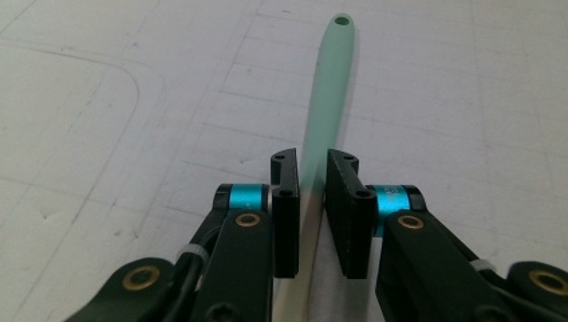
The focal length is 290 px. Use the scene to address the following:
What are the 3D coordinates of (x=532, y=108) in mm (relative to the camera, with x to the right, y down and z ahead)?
(113, -24, 132)

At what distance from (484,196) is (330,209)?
6.6 cm

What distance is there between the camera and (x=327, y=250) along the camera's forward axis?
89mm

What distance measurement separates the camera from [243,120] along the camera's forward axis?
12.9 cm

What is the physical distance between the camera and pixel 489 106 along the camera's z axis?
0.433 feet

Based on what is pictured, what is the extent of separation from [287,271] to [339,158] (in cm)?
3.6

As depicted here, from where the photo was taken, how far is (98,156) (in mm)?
120

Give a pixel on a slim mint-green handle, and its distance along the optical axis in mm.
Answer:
(330,81), 135 mm

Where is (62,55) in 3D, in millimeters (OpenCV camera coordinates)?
(-115, -55, 149)

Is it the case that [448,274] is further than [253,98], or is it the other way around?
[253,98]

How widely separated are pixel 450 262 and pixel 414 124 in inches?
3.36

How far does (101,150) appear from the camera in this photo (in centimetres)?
12.1

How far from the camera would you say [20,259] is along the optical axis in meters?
0.100

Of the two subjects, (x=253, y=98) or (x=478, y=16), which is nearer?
(x=253, y=98)

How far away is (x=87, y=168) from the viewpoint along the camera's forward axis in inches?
4.61

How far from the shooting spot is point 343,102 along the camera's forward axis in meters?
0.133

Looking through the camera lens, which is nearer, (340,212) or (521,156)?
(340,212)

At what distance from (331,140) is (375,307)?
6.1 cm
